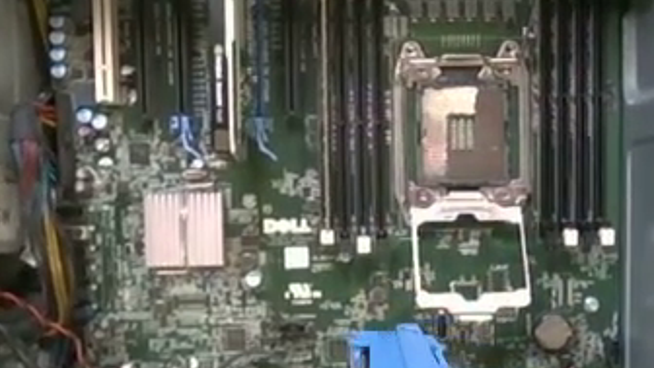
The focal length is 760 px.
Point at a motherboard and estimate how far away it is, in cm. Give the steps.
Pixel: (335, 90)
Edge pixels: (61, 105), (617, 105)
Apparent size = 617 − 61 = 556 px
Actual size ≈ 31.6 cm
Depth = focal length × actual size ÷ apparent size = 760 × 31.6 ÷ 556 = 43.2 cm
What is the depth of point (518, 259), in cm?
44.2
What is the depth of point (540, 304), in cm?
44.5
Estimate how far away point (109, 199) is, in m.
0.434
